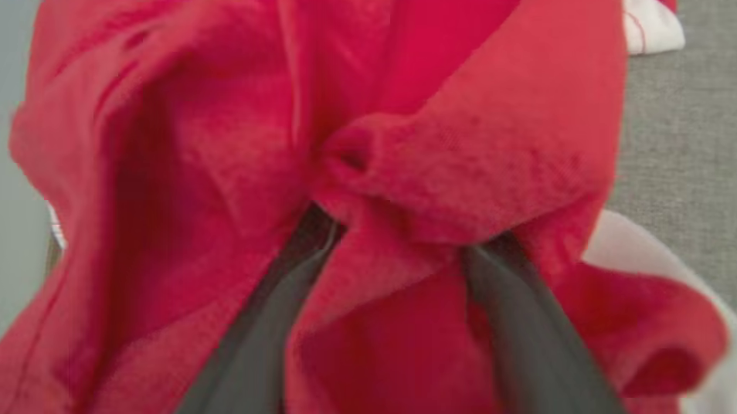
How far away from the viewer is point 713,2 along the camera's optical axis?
96 millimetres

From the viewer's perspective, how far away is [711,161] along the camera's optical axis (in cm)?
9.4

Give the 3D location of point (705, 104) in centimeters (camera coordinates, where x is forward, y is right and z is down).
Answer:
(9.5, 9.3, -2.8)

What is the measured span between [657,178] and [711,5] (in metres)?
0.055

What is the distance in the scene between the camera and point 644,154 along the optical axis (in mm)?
99

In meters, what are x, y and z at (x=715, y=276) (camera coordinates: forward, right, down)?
(0.092, 0.090, 0.018)

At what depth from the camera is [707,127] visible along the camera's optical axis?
0.311 feet

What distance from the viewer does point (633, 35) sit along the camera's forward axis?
0.333ft

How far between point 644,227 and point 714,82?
4.6 cm

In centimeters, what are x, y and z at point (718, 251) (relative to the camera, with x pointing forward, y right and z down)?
(9.2, 9.1, 1.2)

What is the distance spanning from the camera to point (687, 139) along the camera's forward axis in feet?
0.314

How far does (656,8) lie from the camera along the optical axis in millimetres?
100

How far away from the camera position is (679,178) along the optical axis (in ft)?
0.315

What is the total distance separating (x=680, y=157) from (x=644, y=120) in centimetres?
1.4

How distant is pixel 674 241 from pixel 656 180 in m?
0.017

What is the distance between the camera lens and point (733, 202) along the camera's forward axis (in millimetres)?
92
